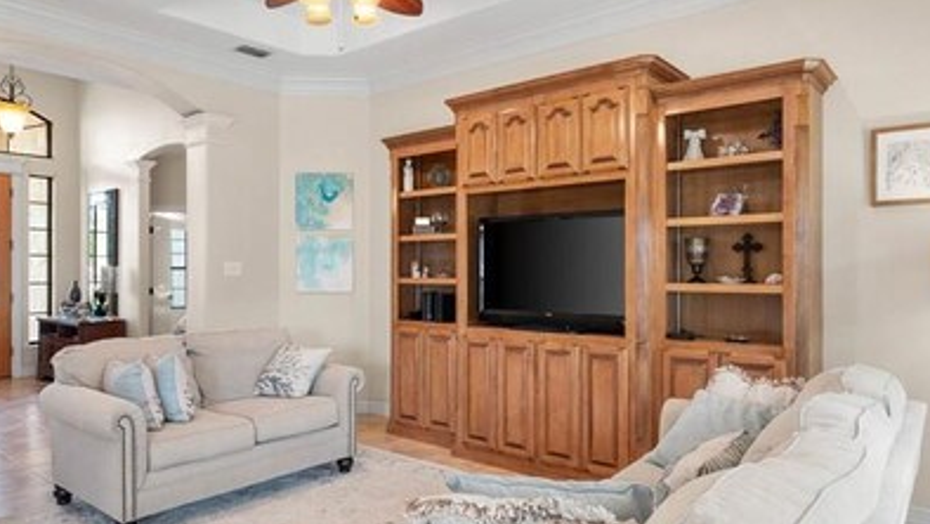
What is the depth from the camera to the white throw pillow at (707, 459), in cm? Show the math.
Opposite edges: (664, 477), (753, 439)
Real size across the view ≈ 28.9 cm
Size in pixels = √((753 - 664)² + (477 - 439)²) = 97 px
Focal length ≈ 670 px
Depth = focal length · real size / size in pixels = 670 · 28.9 / 97 = 199.6 cm
